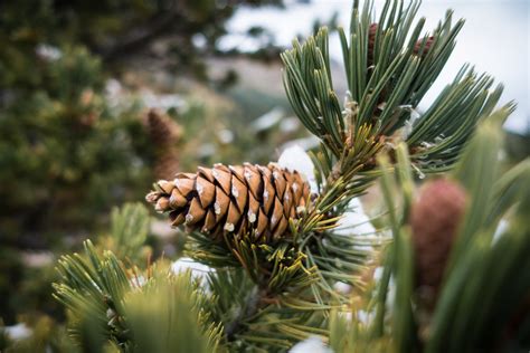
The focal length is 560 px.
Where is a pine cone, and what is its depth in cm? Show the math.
Location: (234, 200)
Edge pixels: (145, 198), (308, 200)
Size in pixels = √((308 - 145)² + (200 - 198)²) = 163 px
Actual size ≈ 10.3 cm
Distance from the camera = focal length × actual size / size in pixels = 560 × 10.3 / 163 = 35.4 cm
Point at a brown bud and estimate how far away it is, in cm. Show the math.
Location: (435, 231)
Edge pixels: (427, 305), (443, 179)
Size in pixels = √((443 - 427)² + (305 - 179)²) = 127 px
Actual size ≈ 4.9 cm
Distance from the camera = focal length × actual size / size in pixels = 560 × 4.9 / 127 = 21.6 cm
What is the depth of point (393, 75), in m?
0.341
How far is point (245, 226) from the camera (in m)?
0.358
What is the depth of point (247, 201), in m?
0.355
